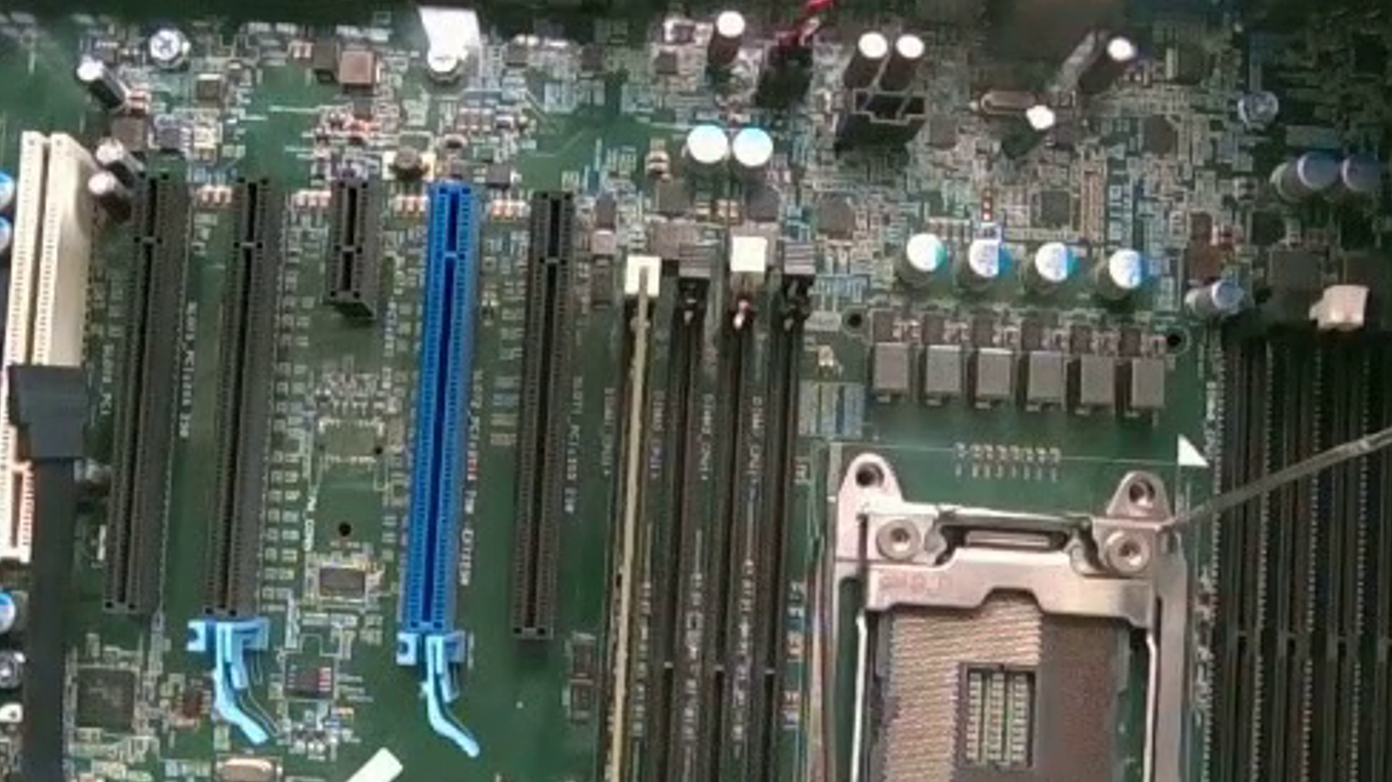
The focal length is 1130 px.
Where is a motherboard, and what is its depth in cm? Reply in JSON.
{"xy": [651, 440], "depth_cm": 23.0}
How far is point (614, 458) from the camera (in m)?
0.231
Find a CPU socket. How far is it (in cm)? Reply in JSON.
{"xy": [994, 760], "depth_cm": 22.6}
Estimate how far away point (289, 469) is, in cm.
23.3
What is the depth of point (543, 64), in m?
0.235
